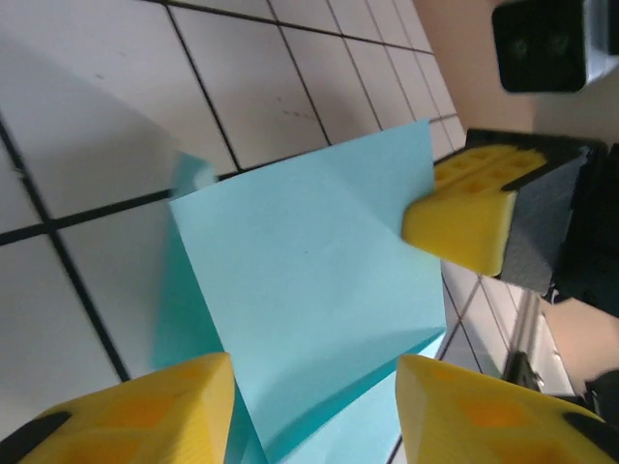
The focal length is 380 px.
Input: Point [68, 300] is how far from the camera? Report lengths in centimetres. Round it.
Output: 13 centimetres.
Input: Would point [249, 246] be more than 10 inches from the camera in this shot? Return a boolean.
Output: False
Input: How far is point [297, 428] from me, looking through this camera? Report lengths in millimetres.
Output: It's 149 millimetres away.
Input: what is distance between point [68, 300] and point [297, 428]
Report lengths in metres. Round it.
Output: Best guess: 0.10 metres.
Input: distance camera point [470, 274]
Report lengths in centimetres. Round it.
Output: It's 44 centimetres away.
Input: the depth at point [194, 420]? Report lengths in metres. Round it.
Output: 0.07 metres from the camera.
